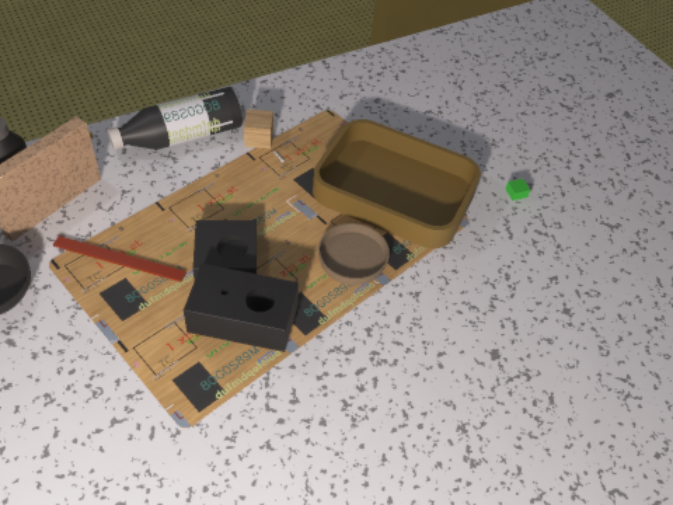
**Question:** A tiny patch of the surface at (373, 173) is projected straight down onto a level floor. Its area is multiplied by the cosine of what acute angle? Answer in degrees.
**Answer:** 0°

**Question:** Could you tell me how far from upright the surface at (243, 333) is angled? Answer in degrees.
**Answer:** 0°

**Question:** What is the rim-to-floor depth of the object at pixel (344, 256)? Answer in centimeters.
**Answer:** 1.3 cm

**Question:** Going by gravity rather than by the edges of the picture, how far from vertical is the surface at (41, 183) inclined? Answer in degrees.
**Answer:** 0°

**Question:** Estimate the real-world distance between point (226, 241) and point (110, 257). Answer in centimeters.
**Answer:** 14.7 cm

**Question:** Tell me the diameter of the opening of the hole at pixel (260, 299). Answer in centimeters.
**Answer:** 3.4 cm

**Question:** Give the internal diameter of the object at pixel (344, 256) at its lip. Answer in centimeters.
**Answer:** 8.8 cm

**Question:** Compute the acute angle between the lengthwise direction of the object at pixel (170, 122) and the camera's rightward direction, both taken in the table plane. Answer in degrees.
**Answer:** 27°

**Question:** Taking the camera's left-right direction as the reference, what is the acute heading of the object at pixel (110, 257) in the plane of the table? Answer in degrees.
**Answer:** 16°

